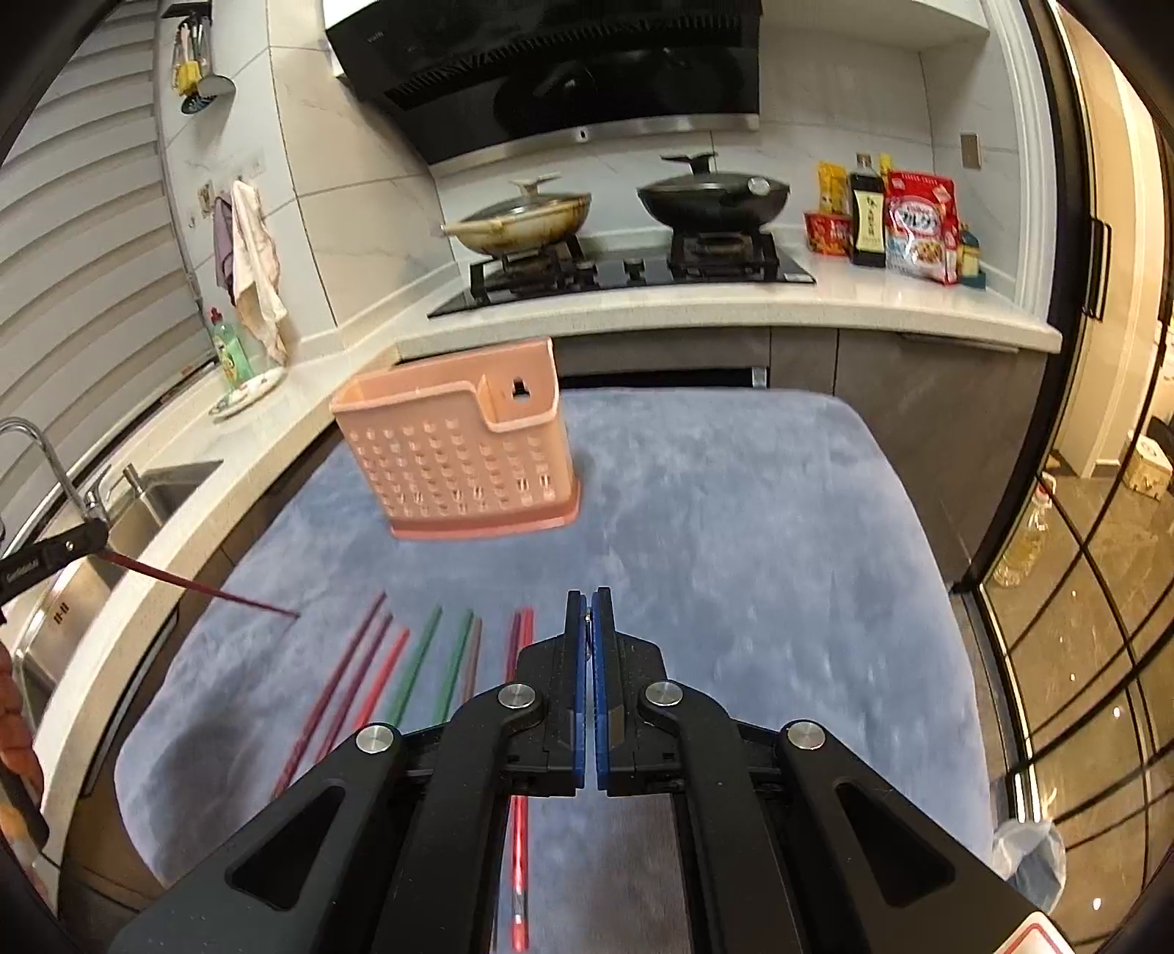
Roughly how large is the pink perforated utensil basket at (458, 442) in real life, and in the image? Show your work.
Real size ≈ 16.0 cm
Edge pixels: (437, 357), (472, 537)
Size in pixels = sqrt((472 - 437)^2 + (537 - 357)^2) = 183 px
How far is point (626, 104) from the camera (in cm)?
79.1
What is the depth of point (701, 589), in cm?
31.6
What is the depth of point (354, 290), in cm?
82.3
